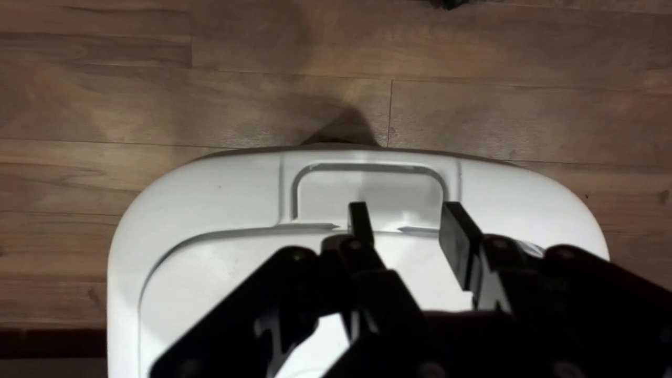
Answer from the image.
By my estimate, point column 640, row 100 is 77.8 cm from the camera.
The distance from the camera to the wood floor located at column 105, row 94 is 76.2 cm.
From the viewpoint of this photo, point column 145, row 111 is 76.8 cm away.
